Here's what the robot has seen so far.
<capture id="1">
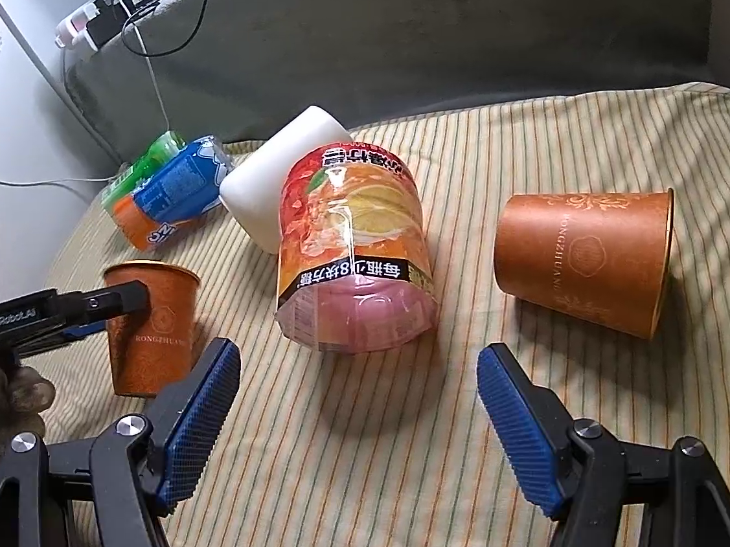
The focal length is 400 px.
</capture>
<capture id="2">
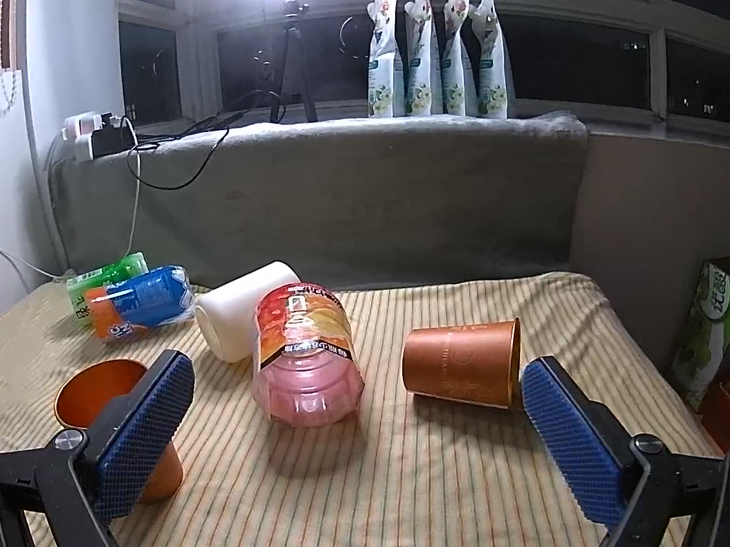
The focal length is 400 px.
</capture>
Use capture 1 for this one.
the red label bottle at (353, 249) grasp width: 7 cm
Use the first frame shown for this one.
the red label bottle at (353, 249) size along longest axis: 12 cm
